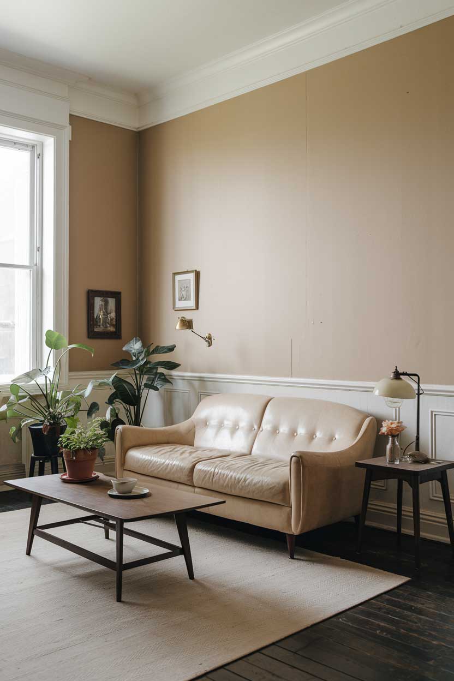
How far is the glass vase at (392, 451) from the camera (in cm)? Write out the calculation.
Endpoints: (393, 436), (392, 463)
Physical span ~ 16.4 cm
Span in the image = sqrt((393 - 392)**2 + (463 - 436)**2) = 27 px
Focal length ~ 630 px
Depth = focal length * physical span / span in the image = 630 * 16.4 / 27 = 382.7 cm
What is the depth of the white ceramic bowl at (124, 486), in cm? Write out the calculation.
Endpoints: (111, 482), (136, 482)
Physical span ~ 13.5 cm
Span in the image = 136 - 111 = 25 px
Depth = focal length * physical span / span in the image = 630 * 13.5 / 25 = 340.2 cm
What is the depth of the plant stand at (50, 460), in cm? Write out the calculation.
Endpoints: (29, 465), (65, 465)
Physical span ~ 29.1 cm
Span in the image = 65 - 29 = 36 px
Depth = focal length * physical span / span in the image = 630 * 29.1 / 36 = 509.2 cm
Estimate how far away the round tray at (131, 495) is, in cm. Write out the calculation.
Endpoints: (107, 494), (149, 492)
Physical span ~ 22.5 cm
Span in the image = sqrt((149 - 107)**2 + (494 - 492)**2) = 42 px
Depth = focal length * physical span / span in the image = 630 * 22.5 / 42 = 337.5 cm
